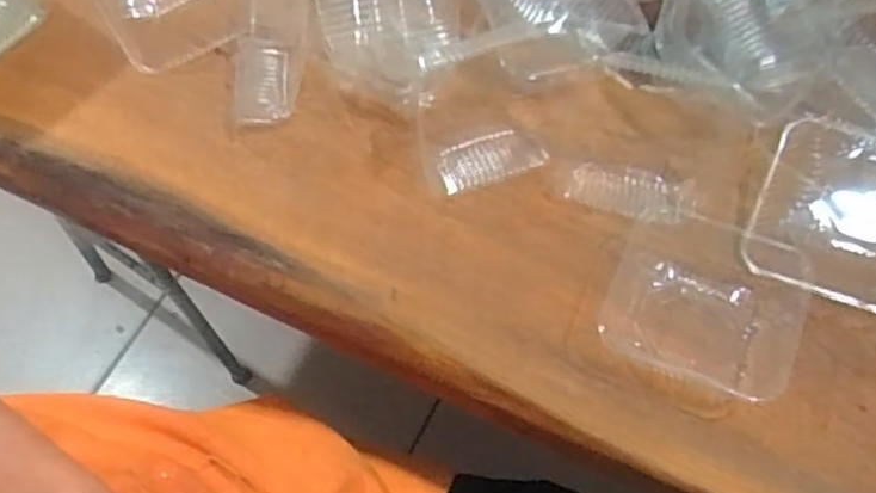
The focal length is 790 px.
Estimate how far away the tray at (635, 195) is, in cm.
37.0
